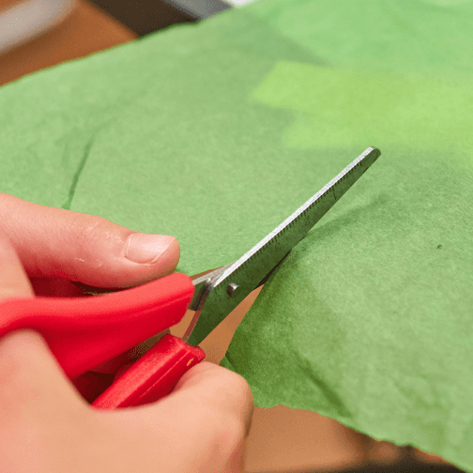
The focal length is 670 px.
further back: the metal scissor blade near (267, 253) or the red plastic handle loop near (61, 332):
metal scissor blade
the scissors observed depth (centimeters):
15.4
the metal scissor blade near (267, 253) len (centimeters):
6.9
